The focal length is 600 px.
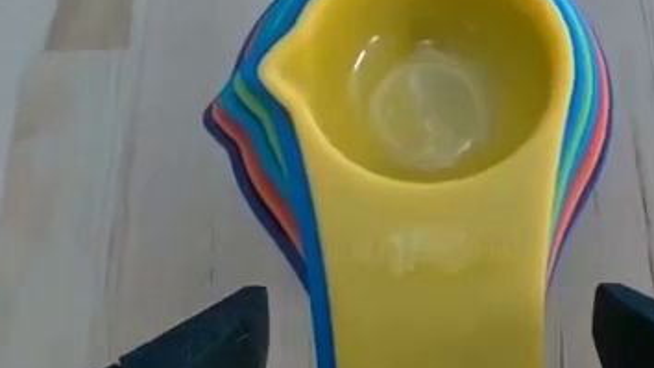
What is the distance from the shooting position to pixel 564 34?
111 mm

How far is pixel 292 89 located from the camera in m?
0.117

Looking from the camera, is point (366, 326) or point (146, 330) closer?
point (366, 326)

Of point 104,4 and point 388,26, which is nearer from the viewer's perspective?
point 388,26

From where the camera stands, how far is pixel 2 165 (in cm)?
21.1

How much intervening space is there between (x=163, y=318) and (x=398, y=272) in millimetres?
105

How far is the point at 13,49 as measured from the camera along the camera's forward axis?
0.226 metres

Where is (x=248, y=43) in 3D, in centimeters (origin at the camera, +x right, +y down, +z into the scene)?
(-1.6, -3.0, 13.1)

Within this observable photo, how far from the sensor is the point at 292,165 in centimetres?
11.3

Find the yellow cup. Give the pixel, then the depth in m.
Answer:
(422,95), 0.122 m

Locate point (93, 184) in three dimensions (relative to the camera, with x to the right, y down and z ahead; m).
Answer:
(-0.076, 0.000, 0.203)

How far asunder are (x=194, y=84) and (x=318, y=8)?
0.314 feet

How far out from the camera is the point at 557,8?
0.113m

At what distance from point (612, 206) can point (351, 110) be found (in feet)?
0.312

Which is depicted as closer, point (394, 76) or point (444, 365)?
point (444, 365)

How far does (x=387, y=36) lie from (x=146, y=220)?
0.351ft

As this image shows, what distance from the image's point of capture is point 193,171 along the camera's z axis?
0.198m

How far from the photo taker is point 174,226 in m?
0.193
